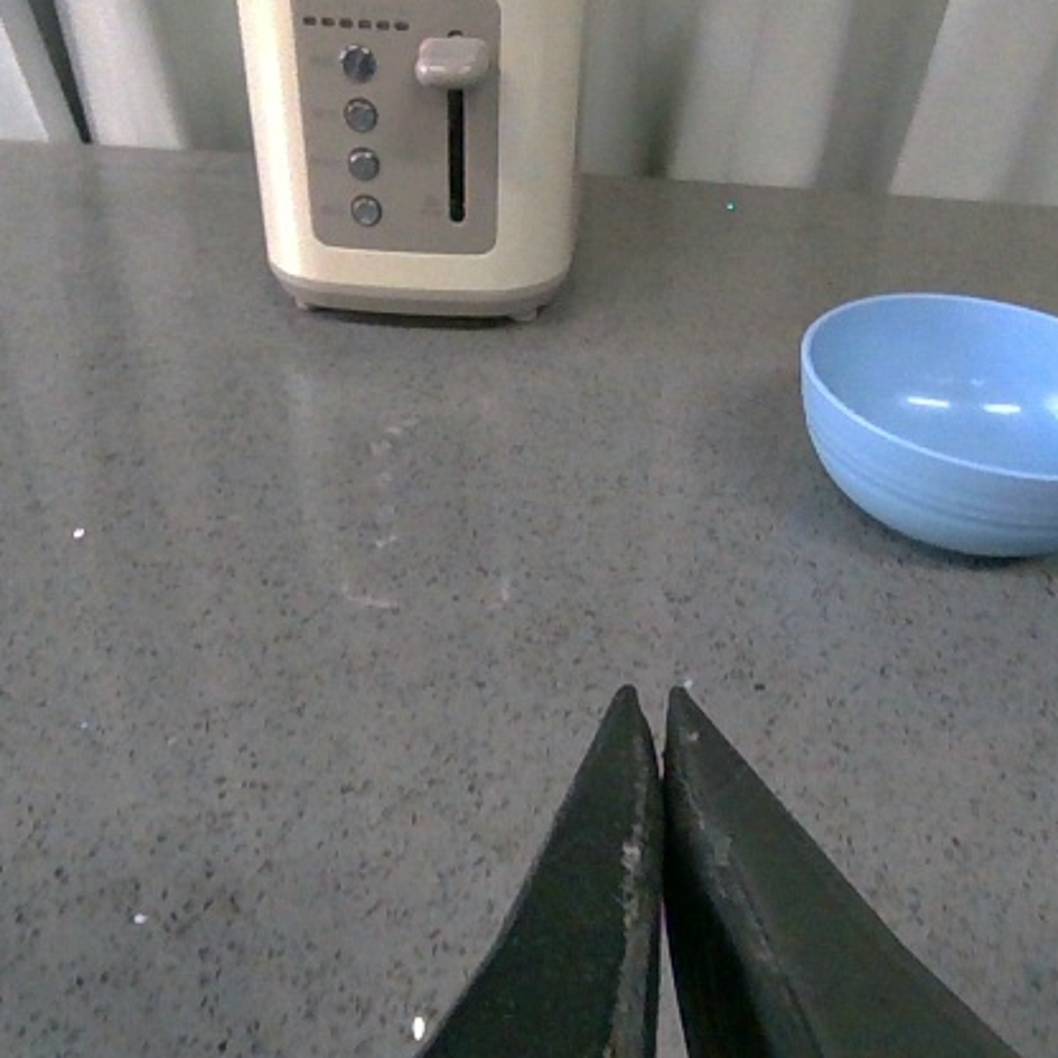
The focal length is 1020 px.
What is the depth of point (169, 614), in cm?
32.4
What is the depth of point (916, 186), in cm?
70.0
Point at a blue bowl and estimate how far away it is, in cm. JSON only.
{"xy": [985, 425], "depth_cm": 40.3}
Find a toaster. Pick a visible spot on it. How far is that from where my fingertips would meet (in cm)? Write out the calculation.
Where the fingertips would meet: pixel (630, 724), depth ≈ 10.2 cm
Toaster: pixel (408, 13), depth ≈ 39.8 cm
Ahead = object depth − fingertip depth = 39.8 − 10.2 = 29.6 cm
Right of the fingertips ≈ -6.1 cm
Down from the fingertips ≈ -21.7 cm
Straight-line distance = √(ahead² + right² + down²) = √(29.6² + (-6.1)² + (-21.7)²) = 37.2 cm
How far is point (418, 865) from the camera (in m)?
0.25
